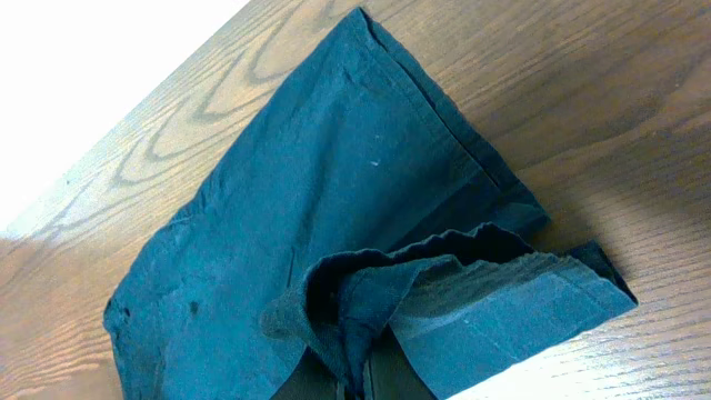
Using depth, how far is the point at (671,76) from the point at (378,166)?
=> approximately 18.7 centimeters
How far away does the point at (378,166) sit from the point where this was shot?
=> approximately 27.5 centimeters
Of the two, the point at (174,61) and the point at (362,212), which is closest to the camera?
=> the point at (362,212)
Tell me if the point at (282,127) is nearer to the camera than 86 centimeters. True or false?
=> true
